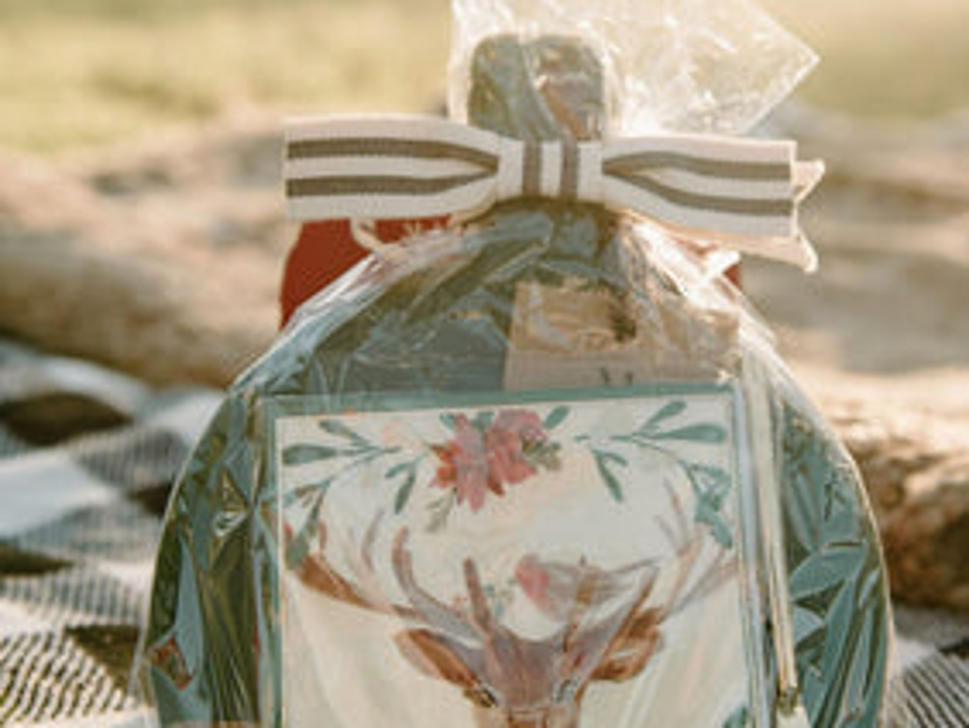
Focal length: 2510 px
wondering how long the striped ribbon bow is
Measure in m. No need to be exact. Answer: 0.18
Depth reading at the gift set, in m? No need to be exact. Answer: 0.81
Quick one: depth of the striped ribbon bow, in m? No need to be exact. Answer: 0.84
